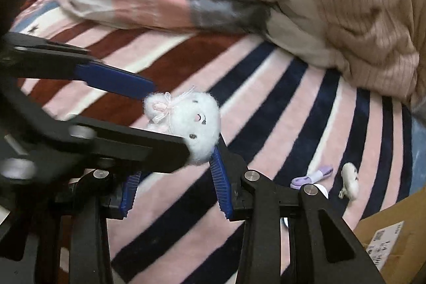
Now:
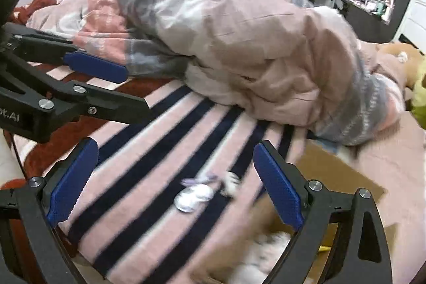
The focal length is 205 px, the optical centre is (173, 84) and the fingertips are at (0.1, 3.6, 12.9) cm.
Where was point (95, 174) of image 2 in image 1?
[154, 181]
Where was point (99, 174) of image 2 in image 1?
[160, 180]
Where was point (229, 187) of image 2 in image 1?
[351, 185]
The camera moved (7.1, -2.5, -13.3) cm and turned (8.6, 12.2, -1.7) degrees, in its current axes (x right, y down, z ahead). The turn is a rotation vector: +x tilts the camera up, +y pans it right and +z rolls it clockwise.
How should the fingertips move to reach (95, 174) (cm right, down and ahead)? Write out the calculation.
Match in image 1: (154, 181)
Lens distortion: too large to triangulate
Depth by eye ≈ 30.7 cm
Right of the camera ≈ -13.3 cm
Down from the camera ≈ 15.4 cm
From the fingertips = (right, down, depth) - fingertips = (-13.3, 15.4, 30.7) - (0.1, 3.6, 12.9) = (-13.4, 11.8, 17.8) cm
Is that point where the fingertips would close? no
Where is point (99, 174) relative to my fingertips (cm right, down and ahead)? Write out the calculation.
Match in image 1: (160, 180)
Lens distortion: too large to triangulate
Depth by eye ≈ 30.9 cm
Right of the camera ≈ -12.6 cm
Down from the camera ≈ 15.3 cm
From the fingertips = (right, down, depth) - fingertips = (-12.6, 15.3, 30.9) - (0.1, 3.6, 12.9) = (-12.7, 11.7, 18.0) cm
Is that point where the fingertips would close? no
